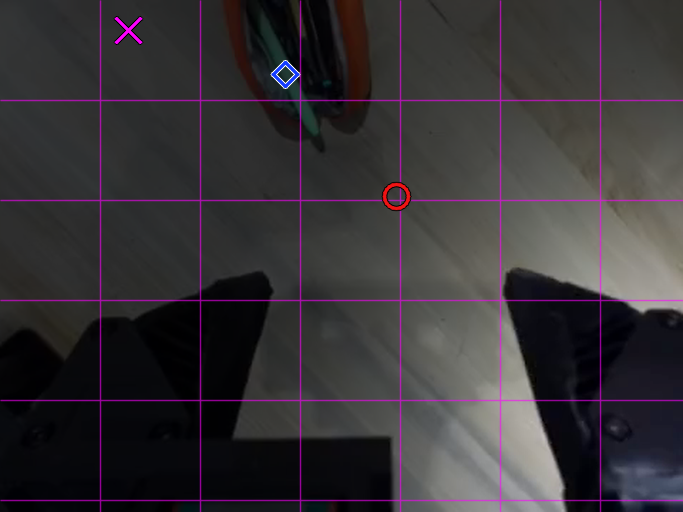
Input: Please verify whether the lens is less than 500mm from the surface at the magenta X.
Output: yes
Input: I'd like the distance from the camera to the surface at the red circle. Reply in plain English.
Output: It's roughly 427mm from the lens.
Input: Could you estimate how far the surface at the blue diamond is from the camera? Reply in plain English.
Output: 372mm.
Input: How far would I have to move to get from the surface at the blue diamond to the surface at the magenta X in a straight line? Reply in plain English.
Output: The distance is about 140mm.
